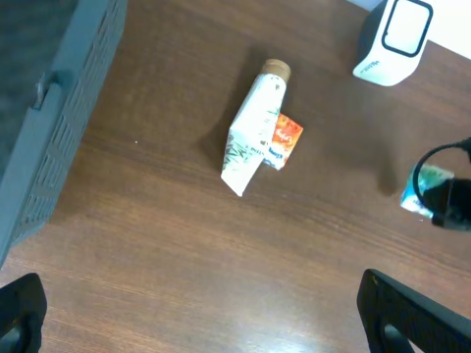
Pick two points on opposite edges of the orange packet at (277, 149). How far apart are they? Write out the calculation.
Real span ≈ 7.9 cm
Endpoints: (270, 165), (292, 121)
Apparent span = sqrt((292 - 270)^2 + (165 - 121)^2) = 49 px
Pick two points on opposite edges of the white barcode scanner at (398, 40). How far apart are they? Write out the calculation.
Real span ≈ 10.4 cm
Endpoints: (361, 32), (424, 47)
Apparent span = sqrt((424 - 361)^2 + (47 - 32)^2) = 65 px
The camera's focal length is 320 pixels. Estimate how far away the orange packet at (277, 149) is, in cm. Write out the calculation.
Depth = focal length * real span / apparent span = 320 * 7.9 / 49 = 51.6 cm
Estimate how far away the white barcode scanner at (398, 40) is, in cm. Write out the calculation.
Depth = focal length * real span / apparent span = 320 * 10.4 / 65 = 51.2 cm
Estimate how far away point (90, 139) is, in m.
0.465
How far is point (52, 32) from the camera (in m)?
0.467
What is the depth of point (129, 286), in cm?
45.1
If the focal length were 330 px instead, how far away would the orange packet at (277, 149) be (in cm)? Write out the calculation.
Depth = focal length * real span / apparent span = 330 * 7.9 / 49 = 53.2 cm
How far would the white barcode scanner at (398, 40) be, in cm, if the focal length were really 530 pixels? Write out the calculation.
Depth = focal length * real span / apparent span = 530 * 10.4 / 65 = 84.8 cm
